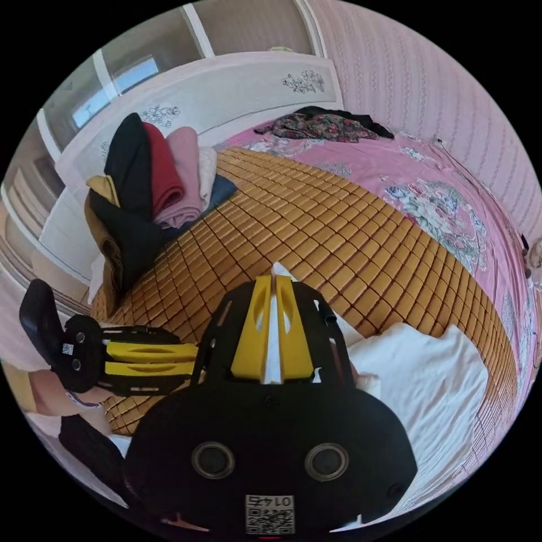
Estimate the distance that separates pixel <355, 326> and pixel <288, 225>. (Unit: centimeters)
About 18.1 centimetres.
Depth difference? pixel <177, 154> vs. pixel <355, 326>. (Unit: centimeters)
About 6.3 centimetres.
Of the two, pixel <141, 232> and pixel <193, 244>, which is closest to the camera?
Pixel <141, 232>.
